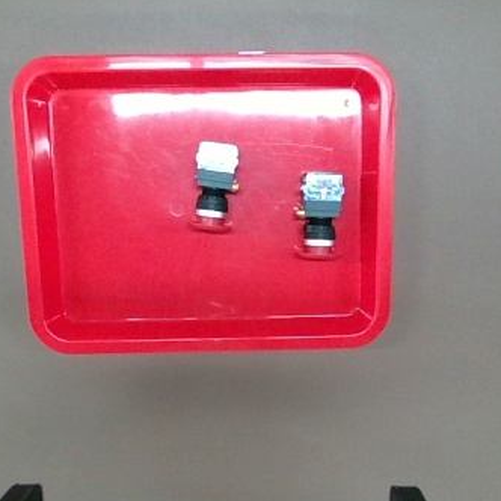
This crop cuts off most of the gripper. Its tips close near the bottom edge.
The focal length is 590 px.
- Tell me whether the jaws would still fall short of the red tray @ x=124, y=278 once pushed 300 millimetres along their axis. Yes or no?
- yes
- Report the red tray @ x=124, y=278's offset above or below the gripper's aim line in the gripper's own frame. Report lengths in millimetres. Tell me briefly.
- About 27 millimetres up.
- How far is the red tray @ x=124, y=278 displaced sideways from the gripper fingers (millimetres)? Tell me briefly.
- Around 116 millimetres to the left.
